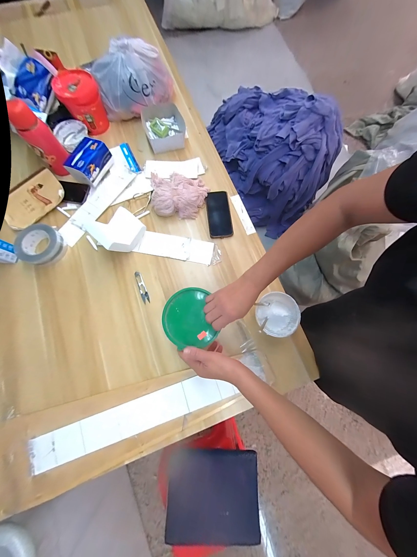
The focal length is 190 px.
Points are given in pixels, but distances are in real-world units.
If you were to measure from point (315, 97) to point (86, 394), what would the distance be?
1.50 m

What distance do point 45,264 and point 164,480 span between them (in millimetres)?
836

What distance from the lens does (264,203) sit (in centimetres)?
129.1

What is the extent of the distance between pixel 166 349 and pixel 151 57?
3.297 ft

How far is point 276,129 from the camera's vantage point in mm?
995

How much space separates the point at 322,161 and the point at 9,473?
5.589 ft

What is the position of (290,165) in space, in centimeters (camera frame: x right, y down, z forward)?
(45.3, -61.9, 103.8)

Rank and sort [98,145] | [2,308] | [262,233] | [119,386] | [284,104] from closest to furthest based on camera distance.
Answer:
[119,386] → [2,308] → [98,145] → [284,104] → [262,233]

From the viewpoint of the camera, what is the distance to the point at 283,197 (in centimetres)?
120.6

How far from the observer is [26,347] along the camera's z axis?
1.744 ft

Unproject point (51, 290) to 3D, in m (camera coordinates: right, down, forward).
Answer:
(-0.467, 0.034, 0.561)

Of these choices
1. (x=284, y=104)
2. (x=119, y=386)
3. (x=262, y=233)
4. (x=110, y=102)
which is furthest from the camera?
(x=262, y=233)

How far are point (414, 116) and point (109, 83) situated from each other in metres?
2.14

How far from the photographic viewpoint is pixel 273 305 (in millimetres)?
507

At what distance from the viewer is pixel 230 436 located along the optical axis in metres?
0.76

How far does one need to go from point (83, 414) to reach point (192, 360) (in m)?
0.34

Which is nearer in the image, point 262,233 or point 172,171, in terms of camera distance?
point 172,171

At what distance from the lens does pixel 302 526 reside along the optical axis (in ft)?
3.56

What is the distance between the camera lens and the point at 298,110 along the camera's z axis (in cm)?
95.6

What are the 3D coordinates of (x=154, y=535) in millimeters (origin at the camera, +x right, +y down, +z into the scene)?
(-286, 1354, 994)

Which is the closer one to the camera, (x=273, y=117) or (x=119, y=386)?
(x=119, y=386)

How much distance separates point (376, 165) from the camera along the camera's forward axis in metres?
0.95

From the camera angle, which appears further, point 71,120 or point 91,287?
point 71,120
